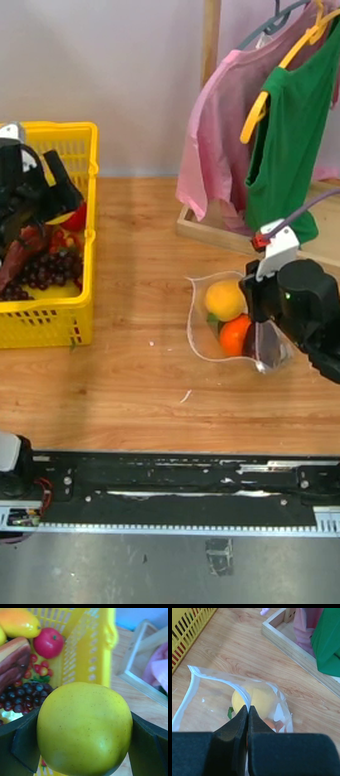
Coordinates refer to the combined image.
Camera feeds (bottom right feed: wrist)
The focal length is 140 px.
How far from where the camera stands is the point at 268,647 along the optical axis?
45.9cm

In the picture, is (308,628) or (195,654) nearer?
(308,628)

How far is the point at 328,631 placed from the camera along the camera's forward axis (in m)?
0.247

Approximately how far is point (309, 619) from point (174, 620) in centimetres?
32.8

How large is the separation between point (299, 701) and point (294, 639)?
0.689ft

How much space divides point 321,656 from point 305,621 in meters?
0.083

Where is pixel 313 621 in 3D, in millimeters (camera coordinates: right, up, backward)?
(138, 170, -331)

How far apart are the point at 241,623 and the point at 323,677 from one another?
333 millimetres

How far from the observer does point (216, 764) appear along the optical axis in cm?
3.9

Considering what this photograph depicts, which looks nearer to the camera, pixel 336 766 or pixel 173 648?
pixel 336 766

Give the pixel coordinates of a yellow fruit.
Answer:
(258,699)

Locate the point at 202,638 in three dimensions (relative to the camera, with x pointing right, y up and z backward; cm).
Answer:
(-18.2, 18.4, -47.2)

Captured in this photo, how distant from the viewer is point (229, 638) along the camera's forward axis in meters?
0.472

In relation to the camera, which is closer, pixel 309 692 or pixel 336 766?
pixel 336 766

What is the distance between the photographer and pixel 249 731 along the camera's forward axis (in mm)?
82

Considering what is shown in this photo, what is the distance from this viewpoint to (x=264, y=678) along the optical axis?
1.386ft

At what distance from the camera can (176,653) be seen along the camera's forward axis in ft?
1.338

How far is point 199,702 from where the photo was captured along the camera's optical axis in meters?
0.399
